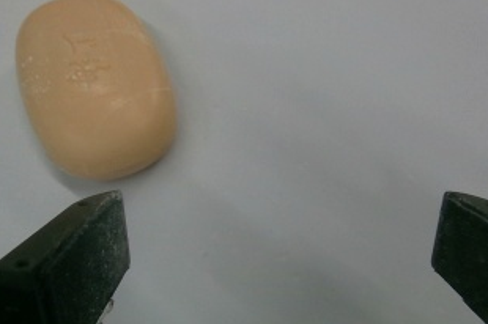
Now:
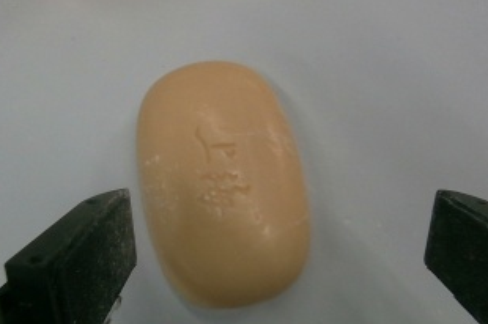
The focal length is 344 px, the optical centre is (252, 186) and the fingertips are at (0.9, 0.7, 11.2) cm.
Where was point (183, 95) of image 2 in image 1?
[51, 13]
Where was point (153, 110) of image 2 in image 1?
[27, 28]
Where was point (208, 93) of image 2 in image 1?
[72, 9]
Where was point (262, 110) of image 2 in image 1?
[119, 16]
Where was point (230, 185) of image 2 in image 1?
[94, 66]
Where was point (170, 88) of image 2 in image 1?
[41, 11]
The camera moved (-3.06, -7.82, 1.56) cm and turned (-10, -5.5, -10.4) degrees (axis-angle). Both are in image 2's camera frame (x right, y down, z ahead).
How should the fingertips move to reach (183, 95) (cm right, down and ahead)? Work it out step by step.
In image 1: (51, 13)
Lens distortion: small
Without the rotation = (51, 13) rotated by (10, 5.5, 10.4) degrees = (114, -94)
Shift in y = -94 − 95 = -189 px
Pixels from centre = -94 − 186 = -280 px
Depth = (focal length × move down − pixels from centre × move ahead) ÷ shift = (344 × (-7.82) − (-280) × 1.56) ÷ (-189) = (-2690.08 − (-436.8)) ÷ (-189) = -2253.28 ÷ (-189) = 11.9 cm
Right of the camera = (x − centre x) × depth ÷ focal length = (183 − 252) × 11.9 ÷ 344 = -2.4 cm
Down from the camera = (y − centre y) × depth ÷ focal length = (95 − 186) × 11.9 ÷ 344 = -3.1 cm
From the fingertips = (right, down, depth) − fingertips = (-2.4, -3.1, 11.9) − (0.9, 0.7, 11.2) = (-3.3, -3.8, 0.7) cm
Between the fingers? no
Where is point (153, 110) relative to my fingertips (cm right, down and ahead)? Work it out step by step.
In image 1: (27, 28)
Lens distortion: small
Without the rotation = (27, 28) rotated by (10, 5.5, 10.4) degrees = (88, -79)
Shift in y = -79 − 110 = -189 px
Pixels from centre = -79 − 186 = -265 px
Depth = (focal length × move down − pixels from centre × move ahead) ÷ shift = (344 × (-7.82) − (-265) × 1.56) ÷ (-189) = (-2690.08 − (-413.4)) ÷ (-189) = -2276.68 ÷ (-189) = 12.0 cm
Right of the camera = (x − centre x) × depth ÷ focal length = (153 − 252) × 12.0 ÷ 344 = -3.5 cm
Down from the camera = (y − centre y) × depth ÷ focal length = (110 − 186) × 12.0 ÷ 344 = -2.7 cm
From the fingertips = (right, down, depth) − fingertips = (-3.5, -2.7, 12.0) − (0.9, 0.7, 11.2) = (-4.4, -3.4, 0.8) cm
Between the fingers? no
